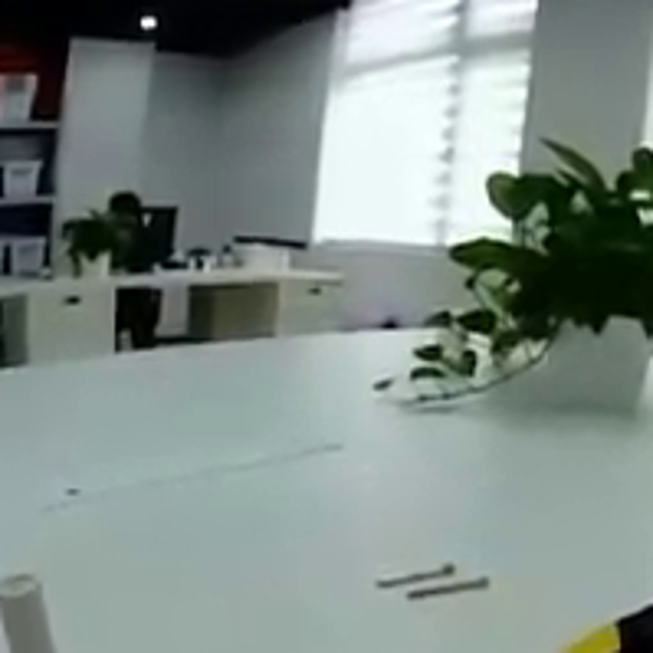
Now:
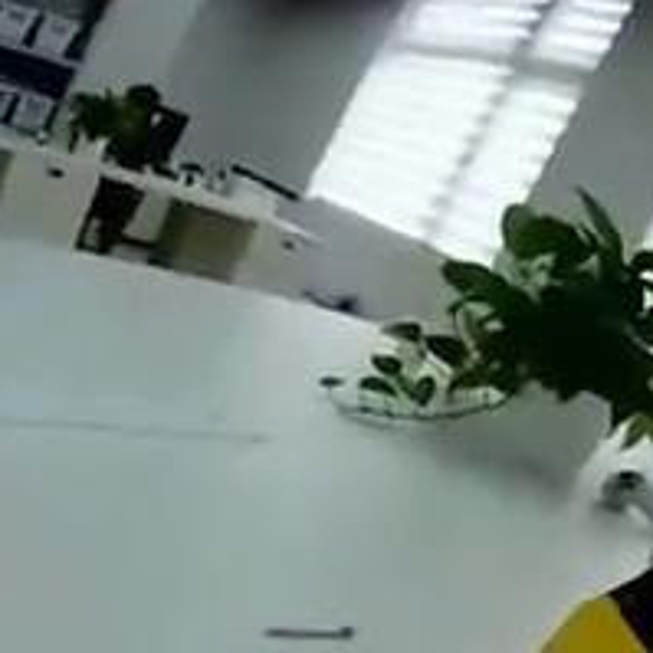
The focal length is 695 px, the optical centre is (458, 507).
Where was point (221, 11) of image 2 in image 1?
[166, 101]
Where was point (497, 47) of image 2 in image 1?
[435, 41]
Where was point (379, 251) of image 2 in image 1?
[400, 266]
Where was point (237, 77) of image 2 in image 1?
[206, 155]
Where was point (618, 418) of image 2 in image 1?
[651, 330]
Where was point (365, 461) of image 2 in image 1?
[437, 438]
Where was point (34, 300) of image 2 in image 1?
[95, 402]
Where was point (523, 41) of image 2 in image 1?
[456, 26]
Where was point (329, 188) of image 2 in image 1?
[332, 226]
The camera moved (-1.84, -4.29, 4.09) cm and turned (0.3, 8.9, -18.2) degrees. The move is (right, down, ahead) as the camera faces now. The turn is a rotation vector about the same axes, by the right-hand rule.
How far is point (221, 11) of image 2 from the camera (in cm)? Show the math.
Same point in image 1: (166, 101)
Lens distortion: too large to triangulate
Estimated depth ≈ 403.3 cm
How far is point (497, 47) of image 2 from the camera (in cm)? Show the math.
Same point in image 1: (435, 41)
Lens distortion: too large to triangulate
Estimated depth ≈ 313.2 cm
